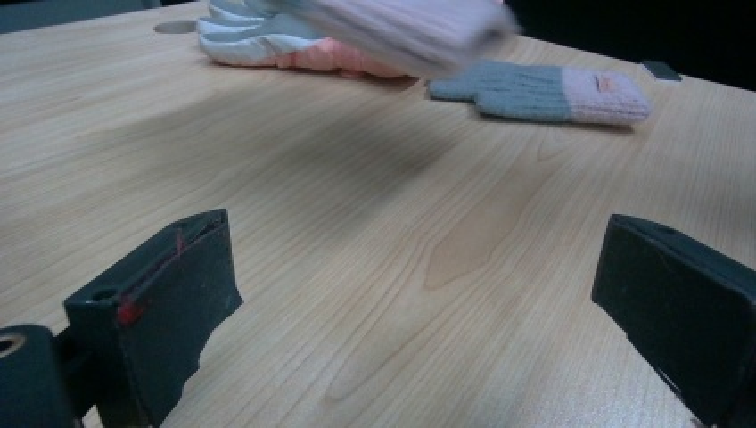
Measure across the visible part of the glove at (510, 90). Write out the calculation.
True span ≈ 15.2 cm
Edges: (430, 84), (647, 102)
Span in pixels = √((647 - 430)² + (102 - 84)²) = 218 px
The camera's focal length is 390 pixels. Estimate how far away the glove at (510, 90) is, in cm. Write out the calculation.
Depth = focal length × true span / span in pixels = 390 × 15.2 / 218 = 27.2 cm
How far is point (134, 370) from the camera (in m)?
0.06
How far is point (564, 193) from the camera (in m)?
0.21
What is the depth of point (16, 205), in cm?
18.5
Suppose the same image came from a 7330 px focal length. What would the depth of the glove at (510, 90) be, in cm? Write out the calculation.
Depth = focal length × true span / span in pixels = 7330 × 15.2 / 218 = 511.1 cm
